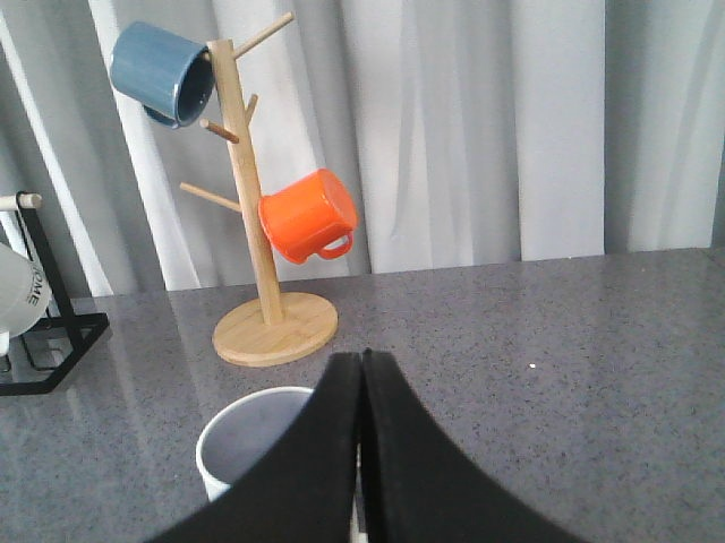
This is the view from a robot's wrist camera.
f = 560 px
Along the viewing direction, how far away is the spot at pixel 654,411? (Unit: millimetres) 423 mm
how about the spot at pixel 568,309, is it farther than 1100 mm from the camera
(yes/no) no
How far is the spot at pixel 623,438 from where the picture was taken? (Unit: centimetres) 40.3 cm
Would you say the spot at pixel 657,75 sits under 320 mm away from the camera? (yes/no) no
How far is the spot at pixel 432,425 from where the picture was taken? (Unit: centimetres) 8.2 cm
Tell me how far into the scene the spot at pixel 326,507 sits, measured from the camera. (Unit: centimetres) 6.3 cm
